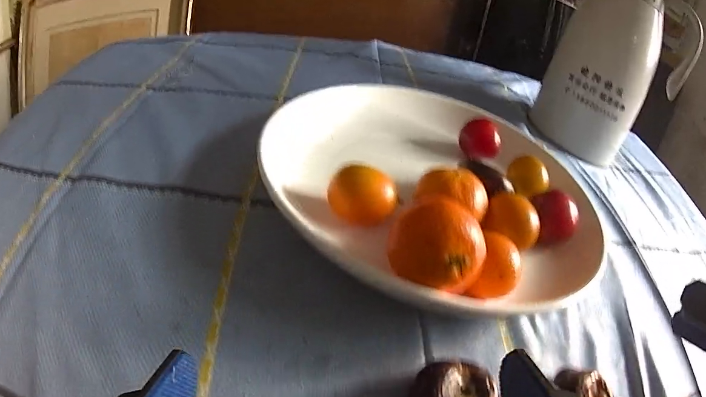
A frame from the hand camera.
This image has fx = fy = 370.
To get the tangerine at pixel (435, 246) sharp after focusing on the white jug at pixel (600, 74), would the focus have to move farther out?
no
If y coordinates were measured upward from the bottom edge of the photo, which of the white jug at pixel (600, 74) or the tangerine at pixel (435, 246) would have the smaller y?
the tangerine
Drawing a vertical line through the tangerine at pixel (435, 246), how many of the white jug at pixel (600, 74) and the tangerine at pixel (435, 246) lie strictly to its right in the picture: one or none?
one
